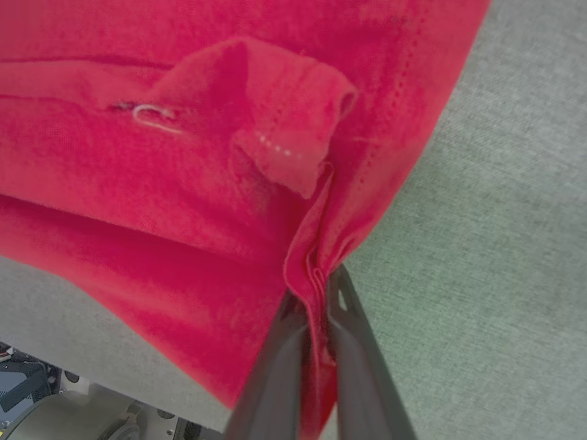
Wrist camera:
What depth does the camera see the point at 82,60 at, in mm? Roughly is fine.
It's about 108mm away.
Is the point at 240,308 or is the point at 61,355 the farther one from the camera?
Farther: the point at 61,355
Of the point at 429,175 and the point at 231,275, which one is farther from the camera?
The point at 231,275, I'd say.
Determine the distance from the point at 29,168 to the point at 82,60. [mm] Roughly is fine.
Best guess: 49mm.
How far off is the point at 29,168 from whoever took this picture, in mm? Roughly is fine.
Around 122mm.
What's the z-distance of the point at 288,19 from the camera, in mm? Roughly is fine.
91mm, roughly.
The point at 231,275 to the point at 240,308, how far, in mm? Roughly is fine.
Just about 13mm.
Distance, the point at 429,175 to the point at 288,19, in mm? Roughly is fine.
~66mm
